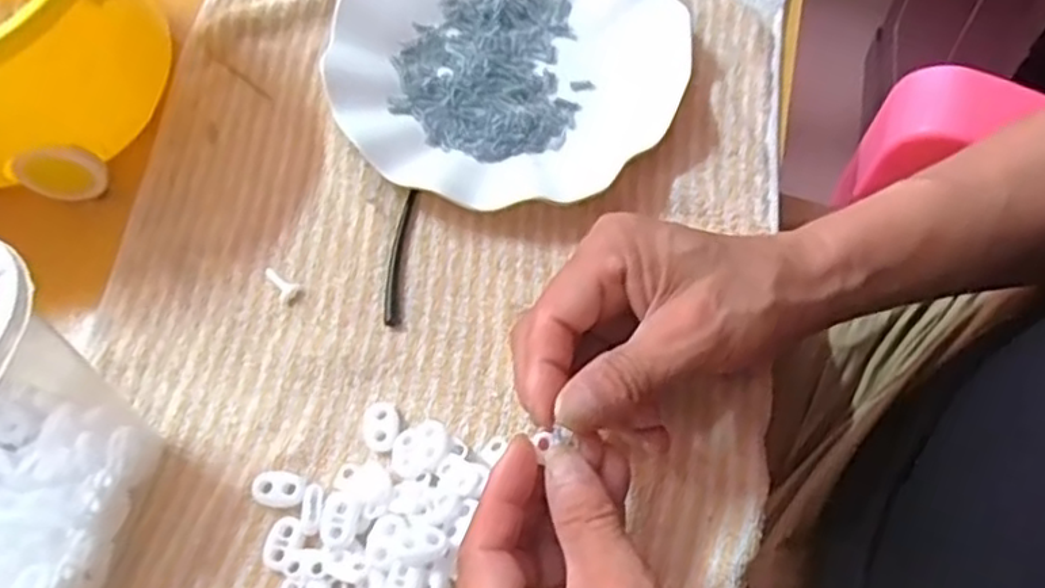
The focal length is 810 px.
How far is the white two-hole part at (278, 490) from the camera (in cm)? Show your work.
Edges: (250, 487), (306, 487)
Actual span ≈ 2.4 cm
Span in pixels = 306 − 250 = 56 px
Distance = focal length × actual span ÷ span in pixels = 810 × 2.4 ÷ 56 = 34.7 cm
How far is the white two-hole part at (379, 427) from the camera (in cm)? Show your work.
Edges: (382, 401), (382, 454)
Actual span ≈ 2.3 cm
Span in pixels = 454 − 401 = 53 px
Distance = focal length × actual span ÷ span in pixels = 810 × 2.3 ÷ 53 = 35.2 cm
